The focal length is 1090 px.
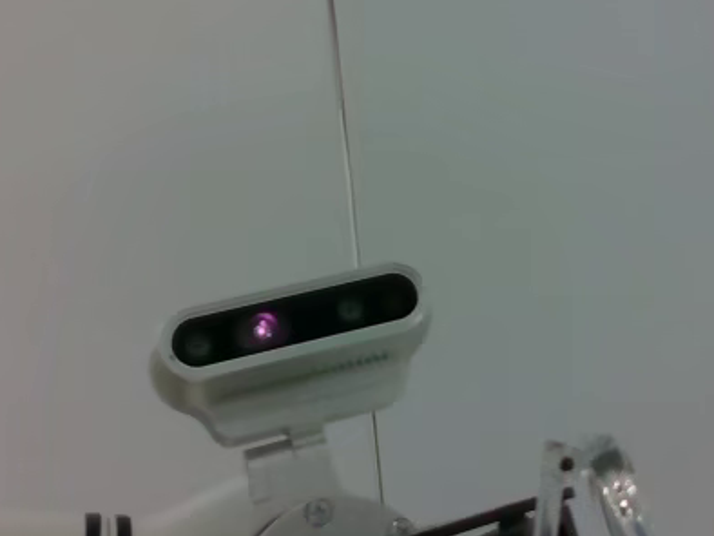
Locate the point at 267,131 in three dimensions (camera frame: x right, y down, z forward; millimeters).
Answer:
(-59, -91, 734)

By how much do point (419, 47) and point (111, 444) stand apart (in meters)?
0.330

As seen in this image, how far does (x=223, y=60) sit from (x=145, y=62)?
0.166 ft

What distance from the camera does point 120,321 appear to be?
2.404 feet

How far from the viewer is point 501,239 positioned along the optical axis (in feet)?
2.406

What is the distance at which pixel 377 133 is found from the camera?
0.733m

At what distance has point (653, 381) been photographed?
73.2cm

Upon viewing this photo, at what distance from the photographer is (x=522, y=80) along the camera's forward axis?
0.732 m

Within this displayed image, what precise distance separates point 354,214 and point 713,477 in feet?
0.985

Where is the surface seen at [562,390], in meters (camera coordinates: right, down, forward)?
(0.139, 0.083, 0.733)

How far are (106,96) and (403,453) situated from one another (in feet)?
1.005

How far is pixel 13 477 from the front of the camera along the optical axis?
0.728 metres

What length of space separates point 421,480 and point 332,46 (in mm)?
296

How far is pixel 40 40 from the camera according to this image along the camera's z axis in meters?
0.737

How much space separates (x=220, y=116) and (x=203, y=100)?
15mm

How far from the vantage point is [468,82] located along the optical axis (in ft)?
2.402

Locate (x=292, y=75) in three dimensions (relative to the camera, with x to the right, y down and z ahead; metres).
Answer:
(-0.043, -0.128, 0.734)

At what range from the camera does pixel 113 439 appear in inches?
28.77
